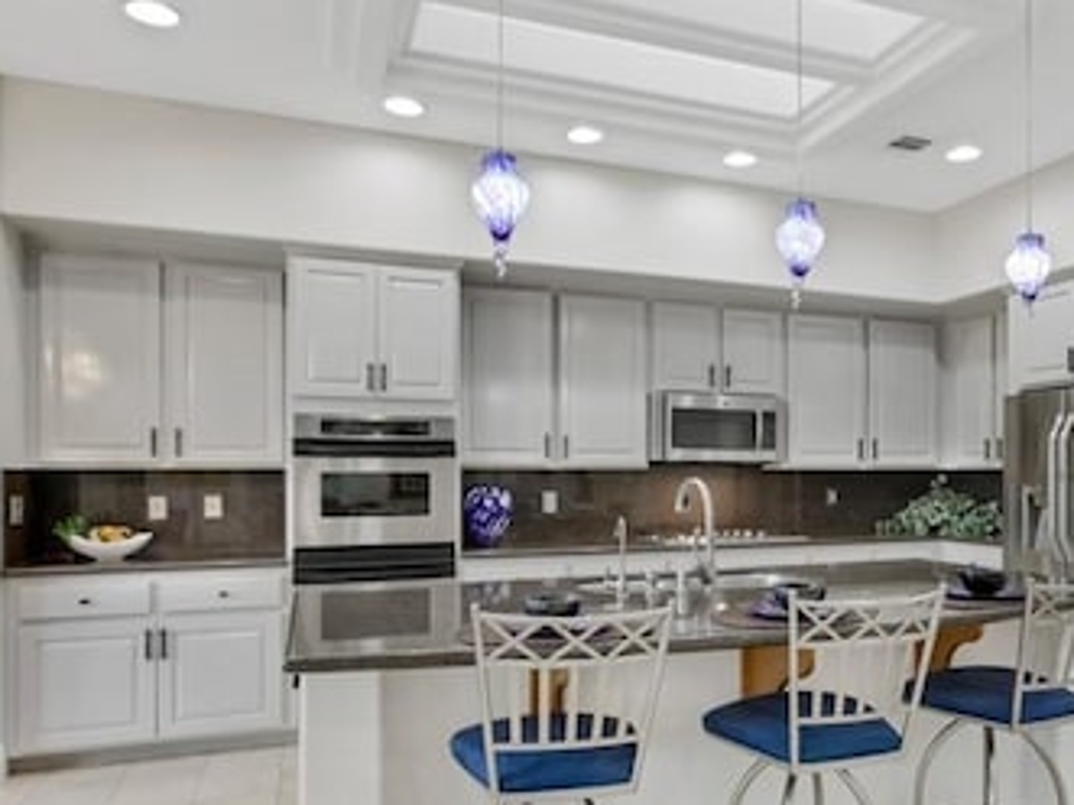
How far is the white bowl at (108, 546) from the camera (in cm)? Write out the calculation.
Edge pixels: (61, 538), (154, 538)
True size ~ 41.6 cm
Apparent size = 154 - 61 = 93 px
Focal length ~ 910 px
Depth = focal length * true size / apparent size = 910 * 41.6 / 93 = 407.1 cm
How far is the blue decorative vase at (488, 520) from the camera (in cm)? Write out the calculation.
Edge pixels: (488, 483), (488, 549)
True size ~ 35.8 cm
Apparent size = 549 - 483 = 66 px
Depth = focal length * true size / apparent size = 910 * 35.8 / 66 = 493.6 cm
